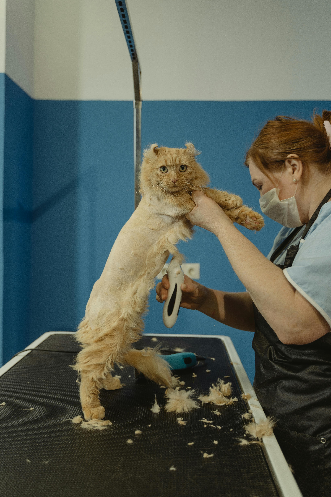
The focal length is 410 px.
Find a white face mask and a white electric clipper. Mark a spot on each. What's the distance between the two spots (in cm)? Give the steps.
White face mask: pixel (281, 207), depth ≈ 93.9 cm
White electric clipper: pixel (173, 293), depth ≈ 89.3 cm
Gap in the image plane ≈ 31.5 cm
Depth gap = 93.9 − 89.3 = 4.6 cm
Straight-line distance = √(gap in the image plane² + depth gap²) = √(31.5² + 4.6²) = 31.8 cm
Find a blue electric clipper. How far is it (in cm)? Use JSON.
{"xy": [182, 360], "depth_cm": 107.5}
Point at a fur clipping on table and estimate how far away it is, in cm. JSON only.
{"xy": [219, 394], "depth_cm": 91.4}
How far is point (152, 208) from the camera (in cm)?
87.0
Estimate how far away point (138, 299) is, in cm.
84.1
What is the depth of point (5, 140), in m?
1.506
